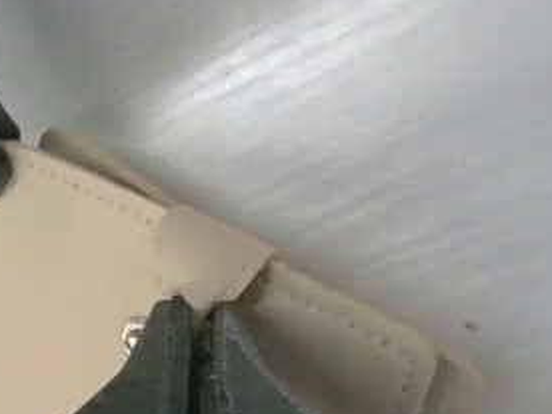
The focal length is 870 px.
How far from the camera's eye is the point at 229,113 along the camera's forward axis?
0.626ft

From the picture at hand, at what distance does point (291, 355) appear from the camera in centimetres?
14.9

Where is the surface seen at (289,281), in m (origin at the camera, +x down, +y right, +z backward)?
(0.013, 0.002, -0.154)

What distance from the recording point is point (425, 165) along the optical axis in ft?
0.598

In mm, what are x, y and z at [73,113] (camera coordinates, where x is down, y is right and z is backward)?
(-22, -48, -199)

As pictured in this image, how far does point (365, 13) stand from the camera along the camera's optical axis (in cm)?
18.3

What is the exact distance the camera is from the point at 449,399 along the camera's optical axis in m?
0.173

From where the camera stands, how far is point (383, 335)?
14.6 cm

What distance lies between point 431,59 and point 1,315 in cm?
10.5

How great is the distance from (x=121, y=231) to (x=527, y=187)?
0.268 ft

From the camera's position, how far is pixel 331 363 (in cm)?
14.7

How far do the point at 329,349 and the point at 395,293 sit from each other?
4.1cm

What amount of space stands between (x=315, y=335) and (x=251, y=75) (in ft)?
0.216

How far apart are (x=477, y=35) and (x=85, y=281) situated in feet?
0.306

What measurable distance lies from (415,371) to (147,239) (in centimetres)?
5.6

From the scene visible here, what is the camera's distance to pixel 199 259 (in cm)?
15.2

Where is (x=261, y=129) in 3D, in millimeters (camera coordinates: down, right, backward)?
(-17, -4, -189)

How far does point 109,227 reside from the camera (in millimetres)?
168
